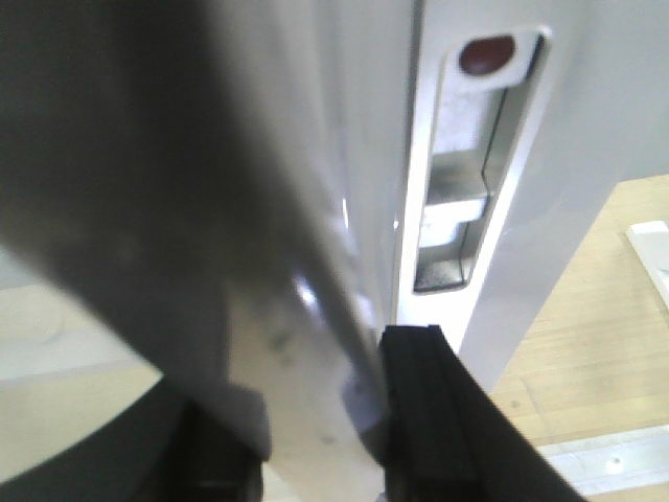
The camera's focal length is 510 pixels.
Has point <633, 113> got more than 5 centimeters of space between it and the camera? -> Yes
What depth does the camera see point <609, 343> at, in cm? -> Around 100.5 centimeters
I'd like to know which is nearer the camera: point <301, 139> or point <235, 440>. -> Point <235, 440>
How far into the scene is point <118, 210>, counting from the camera, in cm? -> Around 8.9 centimeters
Give the depth of point <531, 192> relative to the camera. Answer in cm. -> Around 12.7 centimeters
distance from camera to point <583, 189>, in cm? -> Around 12.9 centimeters
